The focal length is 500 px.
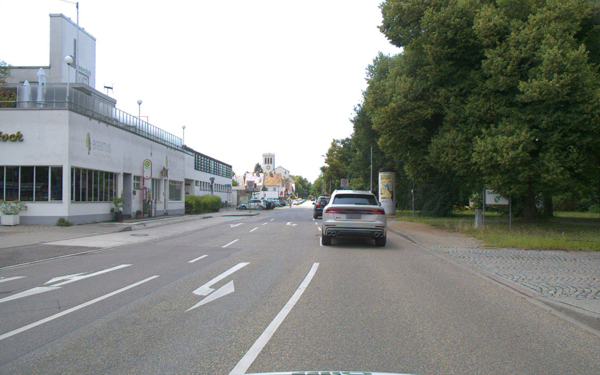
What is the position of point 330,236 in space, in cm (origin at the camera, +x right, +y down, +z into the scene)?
(77, 148, 1499)

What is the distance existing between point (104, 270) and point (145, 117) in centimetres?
2468

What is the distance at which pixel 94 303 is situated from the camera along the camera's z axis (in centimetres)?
716

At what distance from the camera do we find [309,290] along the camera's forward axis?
7768 mm

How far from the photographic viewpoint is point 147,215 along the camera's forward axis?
1292 inches

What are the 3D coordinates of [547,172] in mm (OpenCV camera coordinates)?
(9128, -419, 19001)

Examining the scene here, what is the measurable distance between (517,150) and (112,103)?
25374mm

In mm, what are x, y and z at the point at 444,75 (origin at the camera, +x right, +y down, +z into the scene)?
(6230, -4622, 22473)

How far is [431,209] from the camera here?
39943 mm

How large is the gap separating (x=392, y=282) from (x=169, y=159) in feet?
104

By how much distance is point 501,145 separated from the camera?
62.4 ft

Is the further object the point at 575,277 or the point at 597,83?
the point at 597,83

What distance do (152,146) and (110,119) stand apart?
22.8 feet

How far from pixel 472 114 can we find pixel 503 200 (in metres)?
3.73

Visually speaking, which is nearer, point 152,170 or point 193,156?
point 152,170

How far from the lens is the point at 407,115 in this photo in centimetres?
2334

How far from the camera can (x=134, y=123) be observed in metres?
31.0

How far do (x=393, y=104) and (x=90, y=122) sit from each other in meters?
14.5

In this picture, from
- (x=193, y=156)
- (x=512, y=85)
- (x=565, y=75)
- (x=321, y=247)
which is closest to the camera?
(x=321, y=247)

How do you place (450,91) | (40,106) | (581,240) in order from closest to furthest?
(581,240)
(450,91)
(40,106)

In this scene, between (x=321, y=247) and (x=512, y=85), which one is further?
(x=512, y=85)

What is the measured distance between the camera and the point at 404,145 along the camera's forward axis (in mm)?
25825

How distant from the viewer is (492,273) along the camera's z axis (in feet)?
33.0
